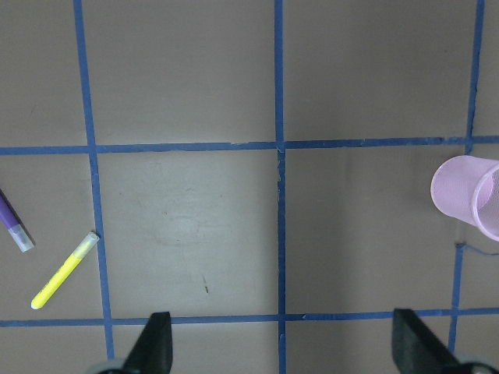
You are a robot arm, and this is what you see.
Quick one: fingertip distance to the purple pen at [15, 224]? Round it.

I'd put it at 0.45 metres.

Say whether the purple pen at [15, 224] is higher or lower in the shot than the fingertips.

In the shot, the purple pen at [15, 224] appears higher than the fingertips.

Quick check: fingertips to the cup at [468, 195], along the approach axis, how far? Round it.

Something like 0.23 metres.

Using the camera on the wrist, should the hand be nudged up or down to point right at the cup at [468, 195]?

I'd say up.

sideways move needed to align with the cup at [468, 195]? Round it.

My estimate is 0.22 metres right.

